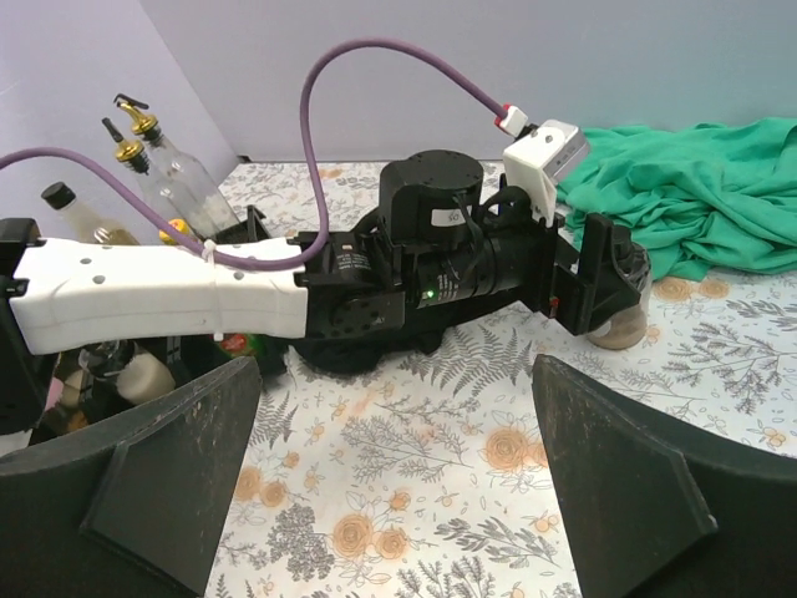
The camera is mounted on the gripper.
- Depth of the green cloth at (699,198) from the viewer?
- 20.9 inches.
